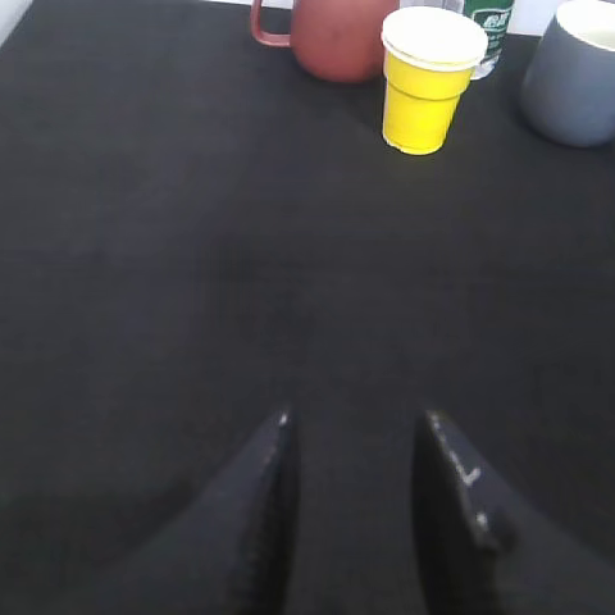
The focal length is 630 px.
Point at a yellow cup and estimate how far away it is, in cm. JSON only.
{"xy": [434, 45], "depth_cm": 41.8}
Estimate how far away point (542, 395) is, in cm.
33.8
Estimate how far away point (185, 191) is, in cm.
41.9
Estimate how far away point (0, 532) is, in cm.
26.7
